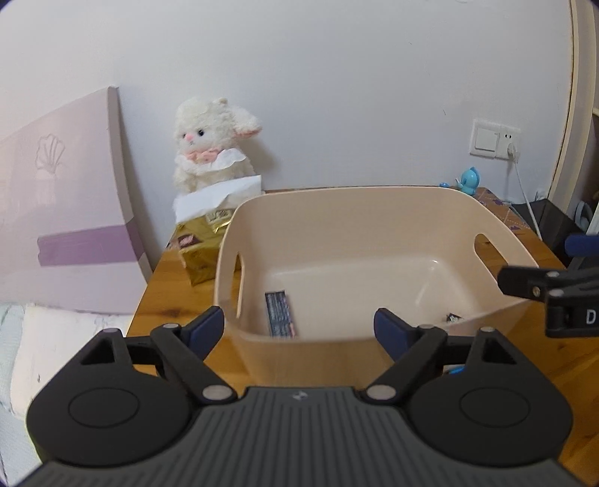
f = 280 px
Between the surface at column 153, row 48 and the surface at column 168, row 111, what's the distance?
approx. 14.5 cm
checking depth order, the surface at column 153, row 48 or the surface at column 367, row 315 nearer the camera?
the surface at column 367, row 315
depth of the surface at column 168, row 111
approx. 47.2 cm
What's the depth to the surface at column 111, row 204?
approx. 48.1 cm
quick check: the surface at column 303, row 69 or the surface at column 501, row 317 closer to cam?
the surface at column 501, row 317
